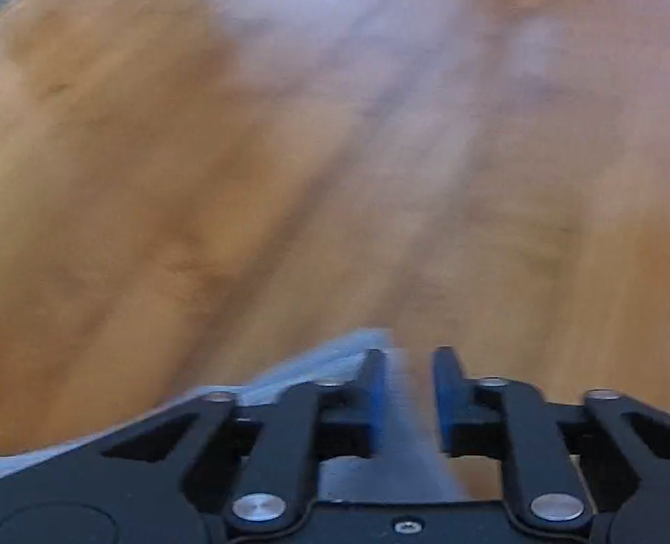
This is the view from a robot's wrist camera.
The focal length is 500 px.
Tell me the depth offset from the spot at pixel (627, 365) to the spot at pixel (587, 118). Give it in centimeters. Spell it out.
Eight centimetres.
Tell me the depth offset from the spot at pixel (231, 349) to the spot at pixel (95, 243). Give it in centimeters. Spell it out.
Six centimetres.
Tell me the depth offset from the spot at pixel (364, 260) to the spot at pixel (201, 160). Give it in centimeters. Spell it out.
Seven centimetres.
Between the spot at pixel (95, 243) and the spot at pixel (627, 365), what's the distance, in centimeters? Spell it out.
Twenty-eight centimetres.
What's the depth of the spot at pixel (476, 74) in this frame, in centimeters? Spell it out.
Twenty-nine centimetres.
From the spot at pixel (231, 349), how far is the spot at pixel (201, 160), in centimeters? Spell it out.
Thirteen centimetres.
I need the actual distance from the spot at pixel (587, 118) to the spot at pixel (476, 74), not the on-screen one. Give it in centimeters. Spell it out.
Eight centimetres.
